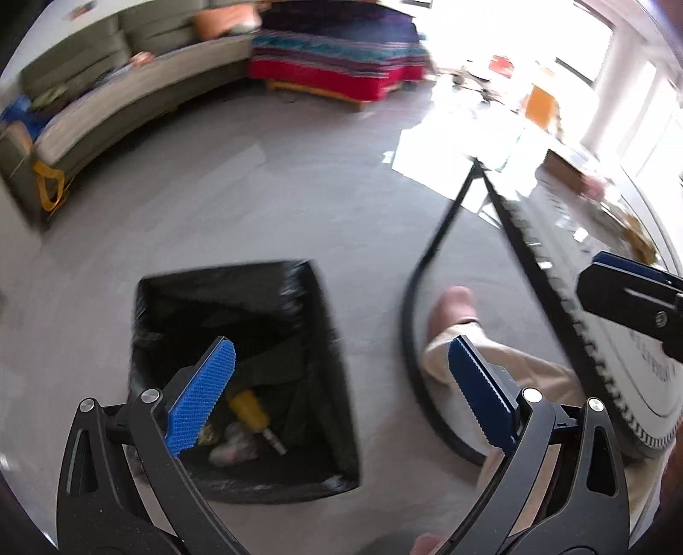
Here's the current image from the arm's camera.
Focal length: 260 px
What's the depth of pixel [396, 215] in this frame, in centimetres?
About 80.5 cm from the camera.
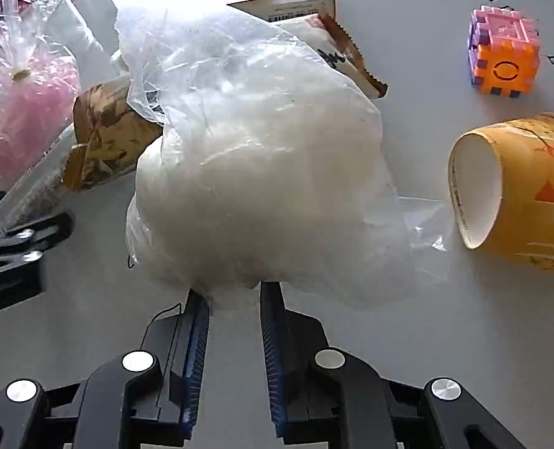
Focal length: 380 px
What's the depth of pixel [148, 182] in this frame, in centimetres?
About 9.9 cm from the camera.
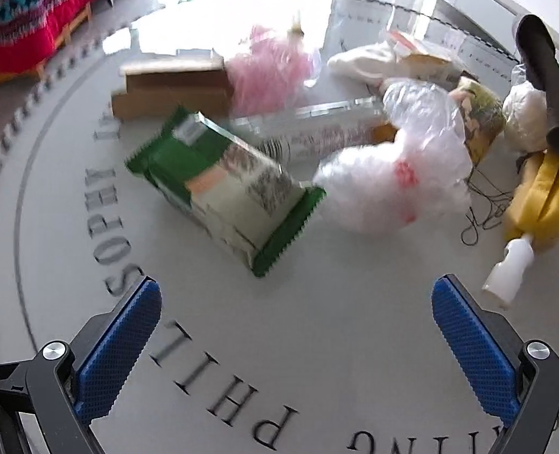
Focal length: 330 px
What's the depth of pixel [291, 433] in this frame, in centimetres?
About 13.5 cm from the camera.
